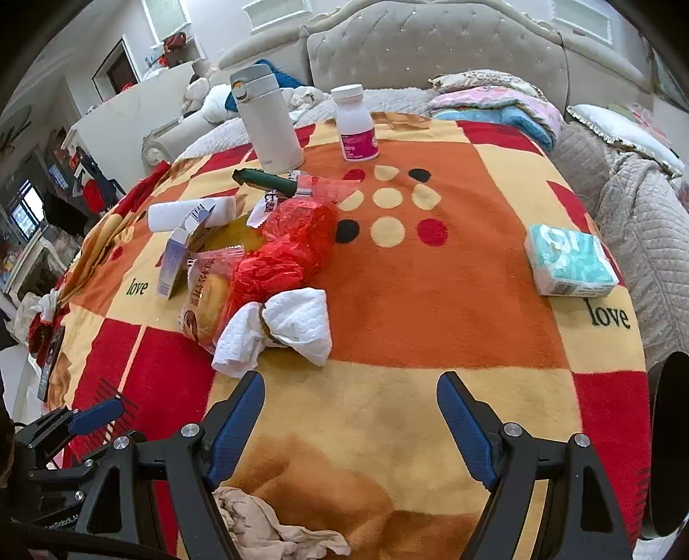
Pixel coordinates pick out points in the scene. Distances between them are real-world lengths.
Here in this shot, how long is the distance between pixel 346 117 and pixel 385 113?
0.22m

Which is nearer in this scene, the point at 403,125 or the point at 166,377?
the point at 166,377

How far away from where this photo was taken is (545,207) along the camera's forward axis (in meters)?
0.21

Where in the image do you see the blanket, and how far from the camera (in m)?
(431, 302), 0.178 m

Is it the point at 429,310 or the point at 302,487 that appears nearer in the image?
the point at 302,487

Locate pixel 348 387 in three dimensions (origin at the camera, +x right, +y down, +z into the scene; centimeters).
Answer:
(0.1, 5.0, 15.9)

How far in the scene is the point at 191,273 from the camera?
0.609 ft

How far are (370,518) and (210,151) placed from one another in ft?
4.85

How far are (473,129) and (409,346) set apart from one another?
0.41 metres

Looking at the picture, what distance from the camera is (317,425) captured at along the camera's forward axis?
14.8cm

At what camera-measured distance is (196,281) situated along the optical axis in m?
0.18

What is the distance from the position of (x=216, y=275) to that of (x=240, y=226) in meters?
0.08

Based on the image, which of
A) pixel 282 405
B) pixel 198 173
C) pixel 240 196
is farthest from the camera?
pixel 198 173

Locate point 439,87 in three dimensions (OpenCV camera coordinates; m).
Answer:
(0.358, -0.851, 0.723)

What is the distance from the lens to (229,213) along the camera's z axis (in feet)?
0.77

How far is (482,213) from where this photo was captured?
0.703ft

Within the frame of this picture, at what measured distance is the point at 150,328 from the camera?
230 millimetres

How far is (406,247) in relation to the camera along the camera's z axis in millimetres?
212
